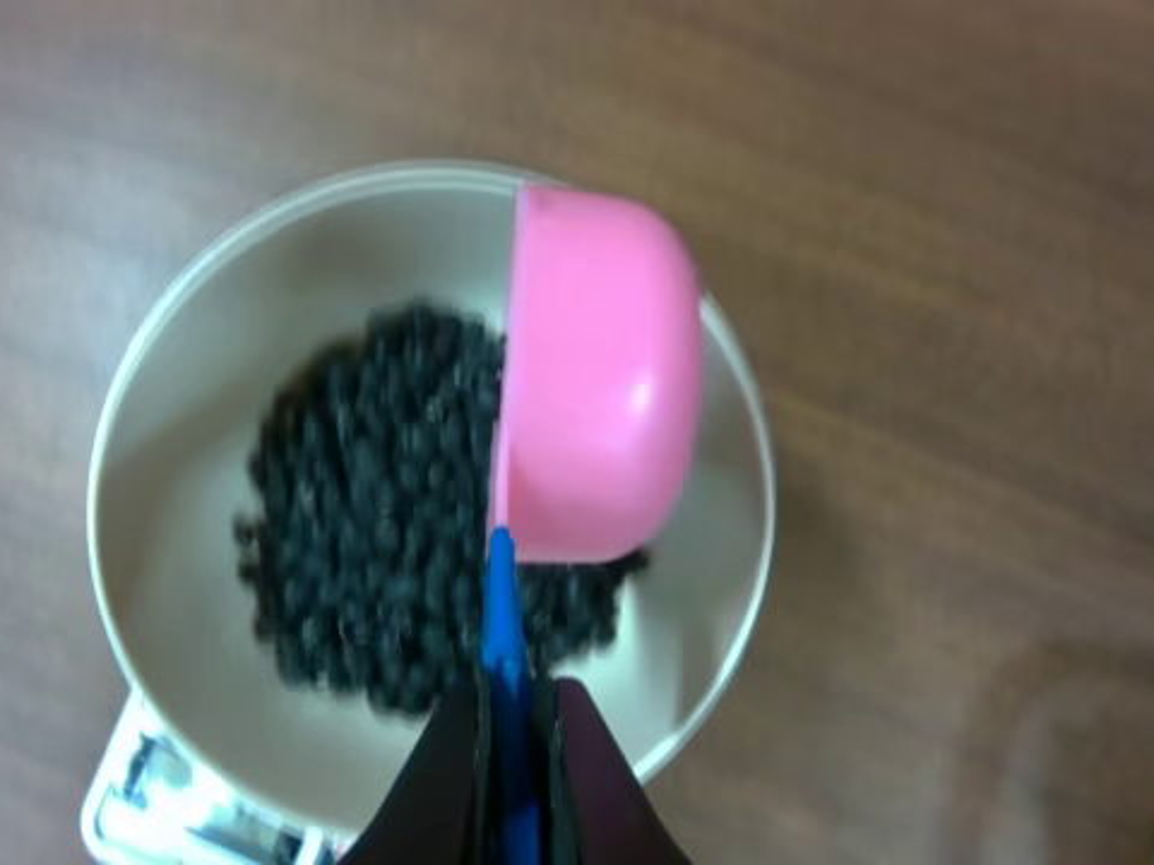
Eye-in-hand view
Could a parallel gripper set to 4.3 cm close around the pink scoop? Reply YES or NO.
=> YES
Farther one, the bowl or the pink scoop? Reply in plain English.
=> Probably the bowl.
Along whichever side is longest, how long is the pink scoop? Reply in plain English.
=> Looks like 6.4 cm.
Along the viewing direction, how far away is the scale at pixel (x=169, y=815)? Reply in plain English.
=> The depth is 25.4 cm.
